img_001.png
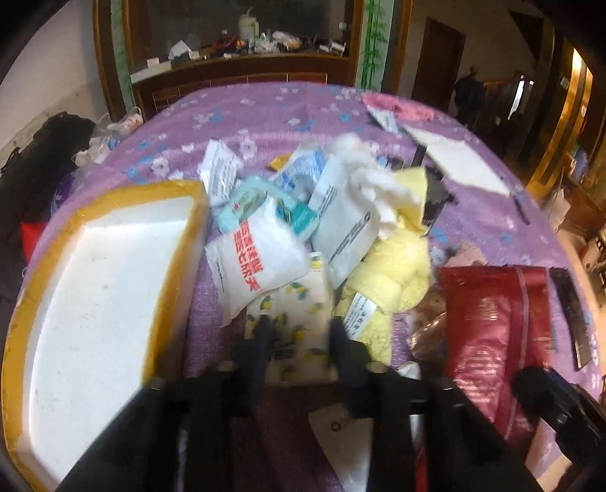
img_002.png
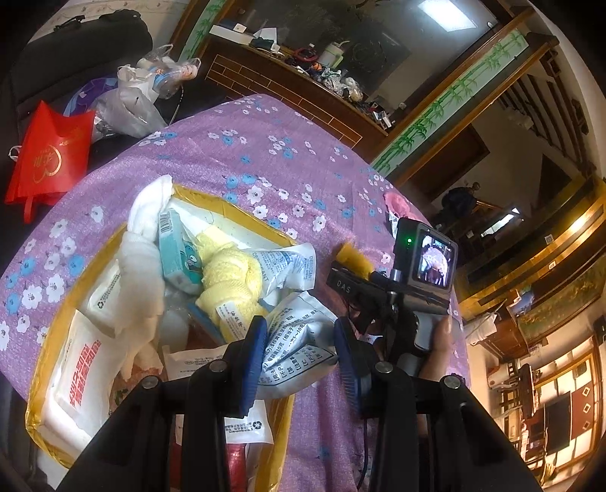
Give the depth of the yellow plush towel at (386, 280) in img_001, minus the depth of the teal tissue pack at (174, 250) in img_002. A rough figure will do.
-4 cm
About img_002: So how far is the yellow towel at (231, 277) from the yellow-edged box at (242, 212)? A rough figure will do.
About 11 cm
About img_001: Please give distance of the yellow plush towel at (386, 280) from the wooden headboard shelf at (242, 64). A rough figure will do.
About 124 cm
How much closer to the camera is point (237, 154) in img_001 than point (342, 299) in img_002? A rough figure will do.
7 cm
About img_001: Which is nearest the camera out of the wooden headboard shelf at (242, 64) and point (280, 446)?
Point (280, 446)
